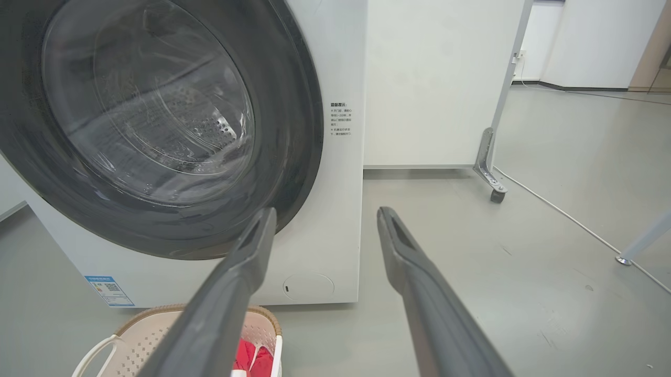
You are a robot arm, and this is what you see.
Which has more distance from the camera: pixel column 527, row 257 or pixel column 199, row 173?
Answer: Pixel column 527, row 257
Where in the image can you see the basket?
Answer: column 141, row 335
